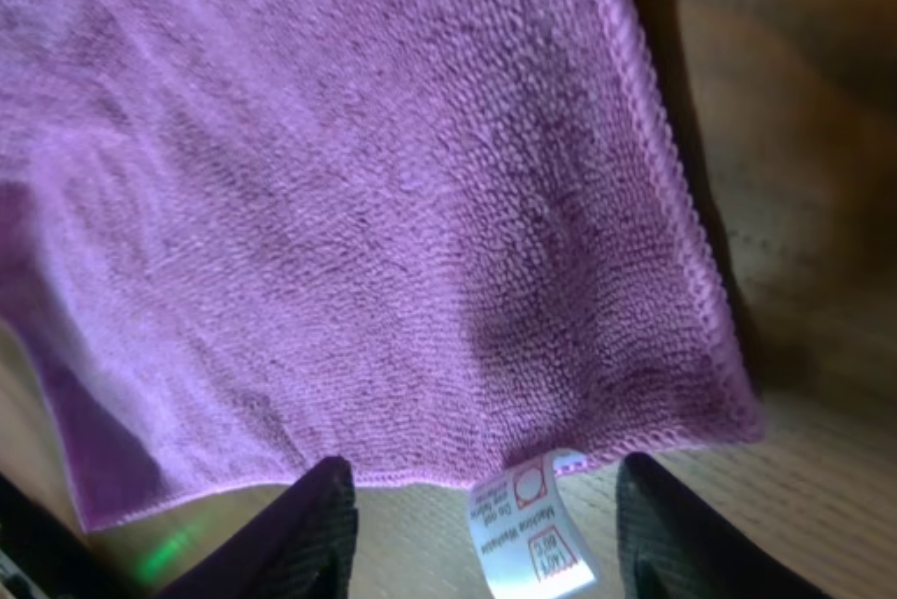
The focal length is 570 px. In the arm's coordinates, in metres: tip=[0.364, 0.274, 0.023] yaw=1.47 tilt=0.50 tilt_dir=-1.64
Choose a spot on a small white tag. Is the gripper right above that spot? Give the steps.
Small white tag: pixel (532, 552)
Going straight down, the gripper lands at: (496, 472)
Offset right in the picture ≈ 0.011 m
Offset up in the picture ≈ -0.006 m
Picture right, in the arm's axes = (cos(yaw), sin(yaw)) = (cos(1.47), sin(1.47)) = (0.101, 0.995)
Picture up, in the arm's axes = (-sin(yaw), cos(yaw)) = (-0.995, 0.101)
Move = offset right × picture right + offset up × picture up = 0.011 × (0.101, 0.995) + (-0.006) × (-0.995, 0.101) = (0.007, 0.010) m
Target = tip + move = (0.364, 0.274) + (0.007, 0.010) = (0.371, 0.284) m
Length of the move = √(0.007² + 0.010²) = 0.012 m
Lined up (within 0.02 m)? 0.012 < 0.02, so yes
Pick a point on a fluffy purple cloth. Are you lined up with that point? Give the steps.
Fluffy purple cloth: pixel (306, 204)
Going straight down, the gripper lands at: (496, 472)
Offset right in the picture ≈ -0.061 m
Offset up in the picture ≈ 0.033 m
Picture right, in the arm's axes = (cos(yaw), sin(yaw)) = (cos(1.47), sin(1.47)) = (0.101, 0.995)
Picture up, in the arm's axes = (-sin(yaw), cos(yaw)) = (-0.995, 0.101)
Move = offset right × picture right + offset up × picture up = -0.061 × (0.101, 0.995) + 0.033 × (-0.995, 0.101) = (-0.039, -0.057) m
Target = tip + move = (0.364, 0.274) + (-0.039, -0.057) = (0.325, 0.217) m
Length of the move = √((-0.039)² + (-0.057)²) = 0.069 m
Lined up (within 0.02 m)? 0.069 ≥ 0.02, so no
